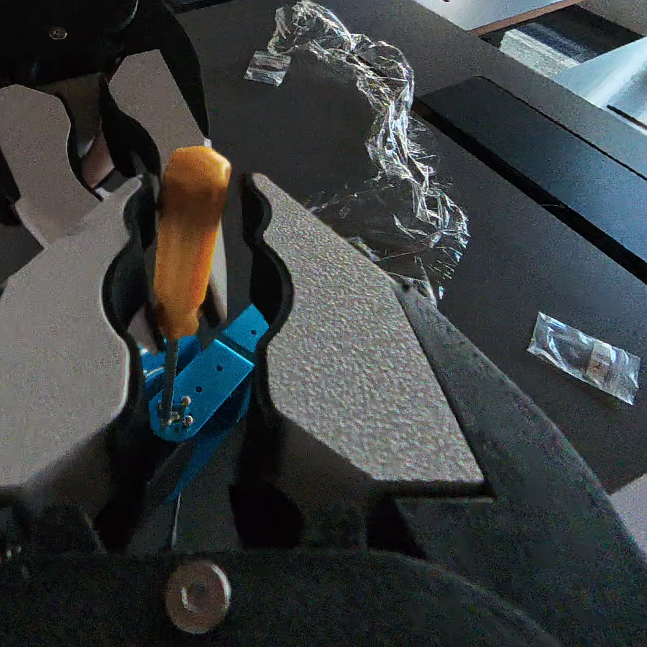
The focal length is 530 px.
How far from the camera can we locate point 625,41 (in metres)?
3.01

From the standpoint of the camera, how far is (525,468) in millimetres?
77

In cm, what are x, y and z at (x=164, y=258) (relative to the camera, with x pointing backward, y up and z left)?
(-13.8, 1.7, 4.3)

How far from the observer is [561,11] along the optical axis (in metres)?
3.18

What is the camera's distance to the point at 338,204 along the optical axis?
1.436 ft

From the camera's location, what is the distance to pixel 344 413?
78 millimetres

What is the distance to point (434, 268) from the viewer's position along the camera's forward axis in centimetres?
42.8

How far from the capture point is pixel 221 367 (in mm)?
266

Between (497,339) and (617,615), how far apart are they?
0.35m

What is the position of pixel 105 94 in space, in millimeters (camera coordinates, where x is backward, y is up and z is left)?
(-166, 80, 76)

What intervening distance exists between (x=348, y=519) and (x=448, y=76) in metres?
0.61

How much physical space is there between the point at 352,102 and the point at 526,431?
511 mm

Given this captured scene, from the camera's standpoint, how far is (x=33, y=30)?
15.3 centimetres

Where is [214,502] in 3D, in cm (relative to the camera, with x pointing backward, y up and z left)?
(-30.8, -9.5, 6.3)

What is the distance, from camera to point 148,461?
0.746ft
